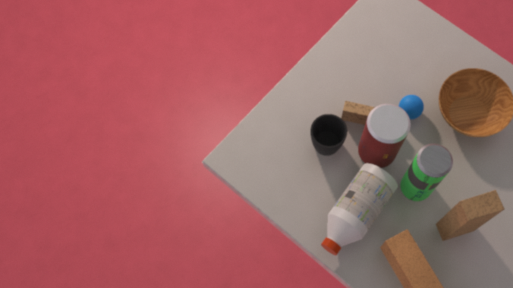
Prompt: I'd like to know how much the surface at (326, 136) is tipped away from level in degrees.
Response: 0°

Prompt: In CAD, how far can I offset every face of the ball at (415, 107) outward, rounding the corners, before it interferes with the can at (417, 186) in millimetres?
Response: 90 millimeters

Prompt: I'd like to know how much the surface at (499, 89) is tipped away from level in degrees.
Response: 64°

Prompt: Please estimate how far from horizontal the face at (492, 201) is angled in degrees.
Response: 0°

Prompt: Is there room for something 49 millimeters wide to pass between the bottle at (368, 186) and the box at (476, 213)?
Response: Yep

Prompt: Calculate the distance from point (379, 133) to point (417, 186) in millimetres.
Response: 106 millimeters

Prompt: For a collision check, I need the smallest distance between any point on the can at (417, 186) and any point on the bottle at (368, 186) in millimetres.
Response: 13 millimeters

